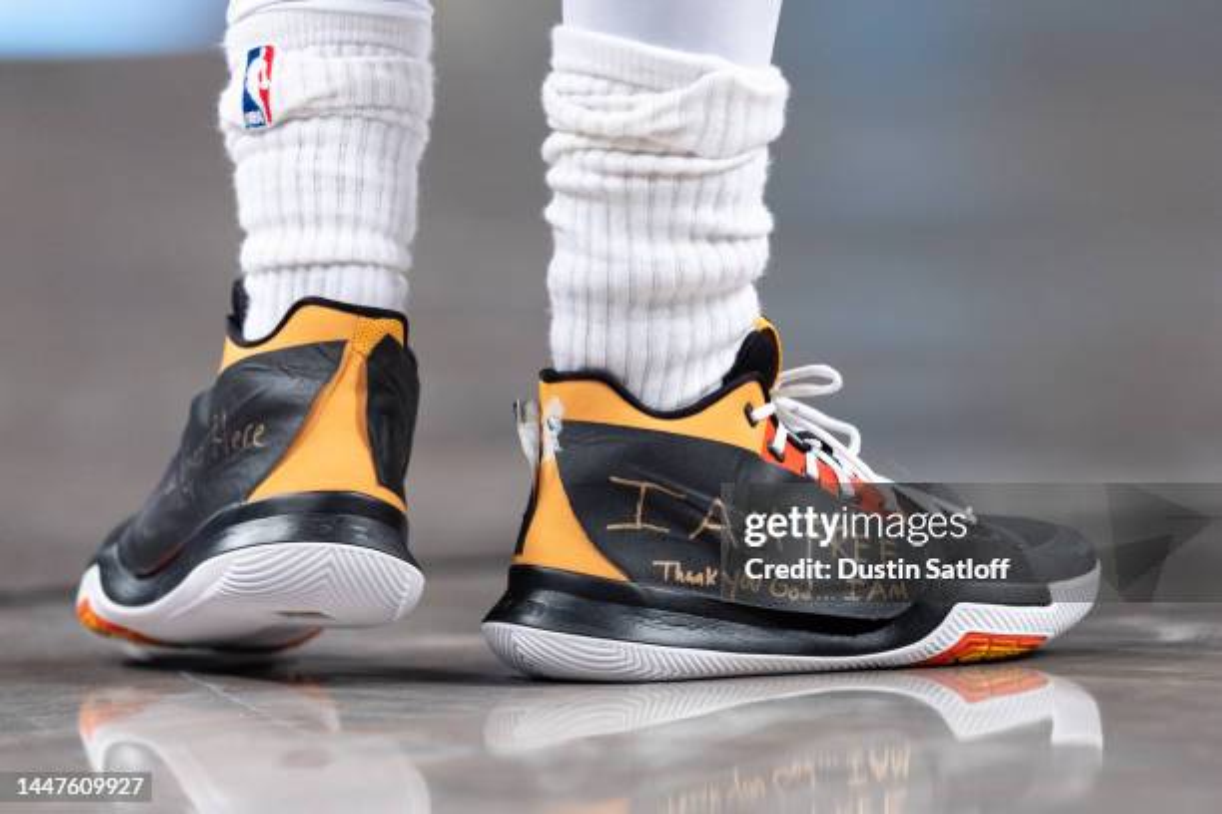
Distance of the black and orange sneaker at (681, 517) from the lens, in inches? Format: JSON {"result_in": 54.6}
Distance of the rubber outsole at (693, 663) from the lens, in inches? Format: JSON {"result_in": 53.9}
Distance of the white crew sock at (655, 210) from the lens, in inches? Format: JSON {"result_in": 53.7}
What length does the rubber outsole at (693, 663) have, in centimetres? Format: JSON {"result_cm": 29.2}
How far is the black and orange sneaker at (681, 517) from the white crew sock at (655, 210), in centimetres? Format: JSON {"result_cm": 15.5}
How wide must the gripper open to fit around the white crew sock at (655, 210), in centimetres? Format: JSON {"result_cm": 10.9}
